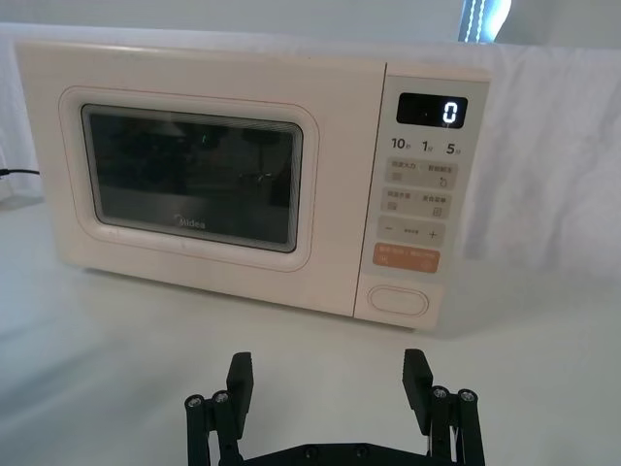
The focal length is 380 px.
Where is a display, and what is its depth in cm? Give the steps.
Position in the image: (419, 109)
Opposite edges: (398, 108), (465, 113)
Apparent size = √((465 − 398)² + (113 − 108)²) = 67 px
Real size ≈ 5.1 cm
Depth = focal length × real size / apparent size = 380 × 5.1 / 67 = 28.9 cm
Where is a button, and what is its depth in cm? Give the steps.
Position in the image: (384, 298)
Opposite edges: (368, 295), (428, 305)
Apparent size = √((428 − 368)² + (305 − 295)²) = 61 px
Real size ≈ 5.6 cm
Depth = focal length × real size / apparent size = 380 × 5.6 / 61 = 34.9 cm
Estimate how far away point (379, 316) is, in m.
0.38
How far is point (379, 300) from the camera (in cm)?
36.9
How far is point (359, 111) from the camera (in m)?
0.31
